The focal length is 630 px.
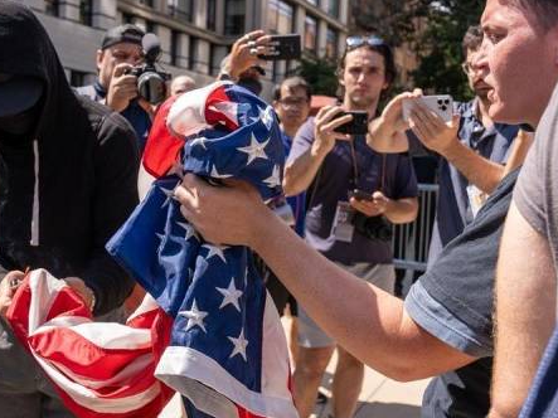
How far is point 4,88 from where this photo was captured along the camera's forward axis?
2.00 meters

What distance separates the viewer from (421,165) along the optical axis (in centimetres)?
635

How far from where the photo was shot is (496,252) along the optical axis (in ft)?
4.04

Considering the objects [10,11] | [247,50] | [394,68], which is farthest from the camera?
[394,68]

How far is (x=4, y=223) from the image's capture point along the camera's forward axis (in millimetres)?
2132

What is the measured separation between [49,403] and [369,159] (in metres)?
2.20

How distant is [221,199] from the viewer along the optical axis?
54.8 inches

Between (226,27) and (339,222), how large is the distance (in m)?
31.9

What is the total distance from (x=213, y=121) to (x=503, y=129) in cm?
205

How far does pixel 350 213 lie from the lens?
3.54 m

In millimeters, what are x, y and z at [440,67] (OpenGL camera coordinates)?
(4917, 4322, -19252)

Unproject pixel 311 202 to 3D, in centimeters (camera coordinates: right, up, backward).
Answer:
(19, 4, -368)

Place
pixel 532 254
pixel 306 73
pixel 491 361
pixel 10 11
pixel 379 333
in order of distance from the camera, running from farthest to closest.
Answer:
pixel 306 73 → pixel 10 11 → pixel 491 361 → pixel 379 333 → pixel 532 254

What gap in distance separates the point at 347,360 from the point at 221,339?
2.19 meters

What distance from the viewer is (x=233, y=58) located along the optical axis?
10.5ft

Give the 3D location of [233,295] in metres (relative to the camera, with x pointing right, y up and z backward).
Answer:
(-0.11, -0.20, -1.49)

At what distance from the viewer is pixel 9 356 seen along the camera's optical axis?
209 cm

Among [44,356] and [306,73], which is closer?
[44,356]

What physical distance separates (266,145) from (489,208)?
1.67ft

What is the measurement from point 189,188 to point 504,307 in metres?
0.75

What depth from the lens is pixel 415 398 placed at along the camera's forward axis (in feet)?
14.5

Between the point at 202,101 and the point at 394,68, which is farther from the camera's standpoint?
the point at 394,68

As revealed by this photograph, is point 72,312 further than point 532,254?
Yes
